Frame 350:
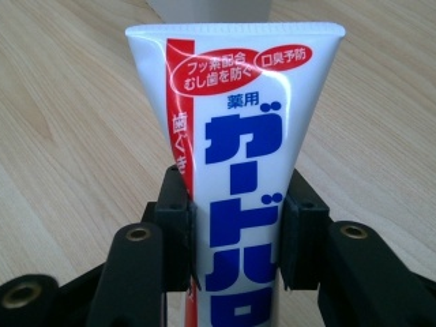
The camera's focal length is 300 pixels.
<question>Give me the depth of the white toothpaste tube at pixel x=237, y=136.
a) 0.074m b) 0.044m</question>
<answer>a)</answer>
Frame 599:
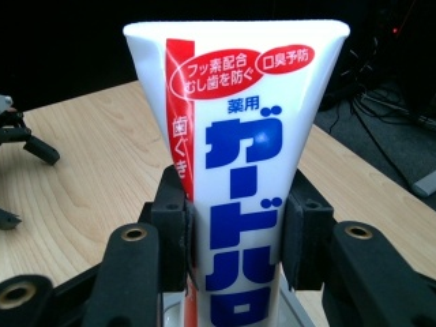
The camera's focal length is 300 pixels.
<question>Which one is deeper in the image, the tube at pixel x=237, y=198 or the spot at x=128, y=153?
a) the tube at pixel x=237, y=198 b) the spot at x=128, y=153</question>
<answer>b)</answer>
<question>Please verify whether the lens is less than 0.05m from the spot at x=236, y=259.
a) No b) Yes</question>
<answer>a)</answer>
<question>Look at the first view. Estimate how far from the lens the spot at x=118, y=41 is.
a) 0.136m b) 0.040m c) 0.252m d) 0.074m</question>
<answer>c)</answer>
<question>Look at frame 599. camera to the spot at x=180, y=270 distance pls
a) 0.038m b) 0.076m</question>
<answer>b)</answer>
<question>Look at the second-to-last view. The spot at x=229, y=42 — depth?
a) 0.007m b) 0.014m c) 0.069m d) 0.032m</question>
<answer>c)</answer>
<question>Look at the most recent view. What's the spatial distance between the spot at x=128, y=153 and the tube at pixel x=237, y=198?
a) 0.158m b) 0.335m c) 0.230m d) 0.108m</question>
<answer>b)</answer>
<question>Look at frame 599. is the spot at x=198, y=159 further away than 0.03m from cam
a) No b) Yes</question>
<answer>b)</answer>
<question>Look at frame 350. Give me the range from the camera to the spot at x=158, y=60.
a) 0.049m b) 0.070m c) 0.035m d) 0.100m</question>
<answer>b)</answer>
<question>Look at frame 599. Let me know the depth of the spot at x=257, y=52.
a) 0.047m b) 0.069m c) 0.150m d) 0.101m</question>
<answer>b)</answer>
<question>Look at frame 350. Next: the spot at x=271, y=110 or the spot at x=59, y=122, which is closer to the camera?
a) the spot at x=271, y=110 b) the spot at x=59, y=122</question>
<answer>a)</answer>
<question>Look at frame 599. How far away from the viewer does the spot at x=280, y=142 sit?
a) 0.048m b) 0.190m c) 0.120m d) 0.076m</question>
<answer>d)</answer>
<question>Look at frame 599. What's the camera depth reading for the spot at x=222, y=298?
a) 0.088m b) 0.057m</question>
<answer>a)</answer>
